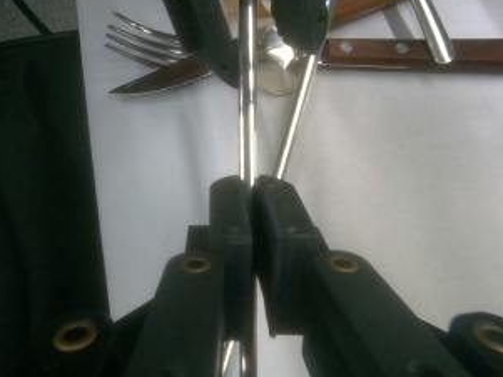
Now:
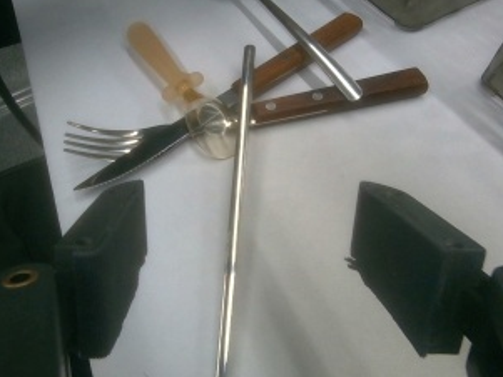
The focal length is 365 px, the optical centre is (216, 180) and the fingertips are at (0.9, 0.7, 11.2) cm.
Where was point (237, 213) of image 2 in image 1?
[284, 161]
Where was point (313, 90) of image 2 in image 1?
[398, 40]
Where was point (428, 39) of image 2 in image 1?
out of view
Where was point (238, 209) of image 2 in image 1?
[286, 156]
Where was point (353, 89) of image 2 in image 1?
[446, 50]
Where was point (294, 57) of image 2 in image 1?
out of view
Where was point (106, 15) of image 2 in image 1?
out of view
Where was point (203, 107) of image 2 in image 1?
[268, 30]
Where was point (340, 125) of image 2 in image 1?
[414, 88]
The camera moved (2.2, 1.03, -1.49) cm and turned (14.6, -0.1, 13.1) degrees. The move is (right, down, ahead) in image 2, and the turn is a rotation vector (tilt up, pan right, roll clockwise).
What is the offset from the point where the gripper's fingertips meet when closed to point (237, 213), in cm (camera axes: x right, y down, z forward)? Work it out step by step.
Match in image 1: (284, 161)
Lens distortion: small
Without the rotation = (284, 161) rotated by (-14.6, 0.1, -13.1) degrees = (290, 239)
Parallax in x = 290 − 237 = 53 px
Pixels from centre = 290 − 216 = 74 px
Depth = (focal length × move right − pixels from centre × move ahead) / parallax = (365 × 2.2 − 74 × (-1.49)) / 53 = (803 − (-110.26)) / 53 = 913.26 / 53 = 17.2 cm
Right of the camera = (x − centre x) × depth / focal length = (237 − 216) × 17.2 / 365 = 1.0 cm
Down from the camera = (y − centre y) × depth / focal length = (213 − 180) × 17.2 / 365 = 1.6 cm
From the fingertips = (right, down, depth) − fingertips = (1.0, 1.6, 17.2) − (0.9, 0.7, 11.2) = (0.1, 0.9, 6.0) cm
Would the fingertips close on that exact spot? no
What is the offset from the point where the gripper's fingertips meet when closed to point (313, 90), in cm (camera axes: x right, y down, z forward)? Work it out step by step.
Match in image 1: (398, 40)
Lens distortion: small
Without the rotation = (398, 40) rotated by (-14.6, 0.1, -13.1) degrees = (362, 104)
Parallax in x = 362 − 313 = 49 px
Pixels from centre = 362 − 216 = 146 px
Depth = (focal length × move right − pixels from centre × move ahead) / parallax = (365 × 2.2 − 146 × (-1.49)) / 49 = (803 − (-217.54)) / 49 = 1020.54 / 49 = 20.8 cm
Right of the camera = (x − centre x) × depth / focal length = (313 − 216) × 20.8 / 365 = 5.5 cm
Down from the camera = (y − centre y) × depth / focal length = (90 − 180) × 20.8 / 365 = -5.1 cm
From the fingertips = (right, down, depth) − fingertips = (5.5, -5.1, 20.8) − (0.9, 0.7, 11.2) = (4.6, -5.8, 9.6) cm
Would the fingertips close on that exact spot? no
